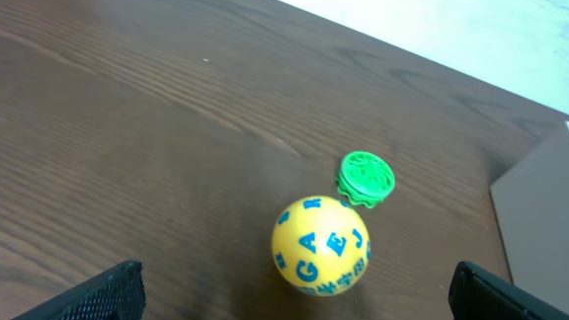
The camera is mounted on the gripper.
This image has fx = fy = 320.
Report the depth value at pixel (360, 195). around 27.9 cm
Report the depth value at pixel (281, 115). around 35.2 cm
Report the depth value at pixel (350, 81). around 43.8 cm
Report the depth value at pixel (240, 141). around 31.0 cm
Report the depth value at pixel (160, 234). around 22.9 cm
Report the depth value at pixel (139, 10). around 42.9 cm
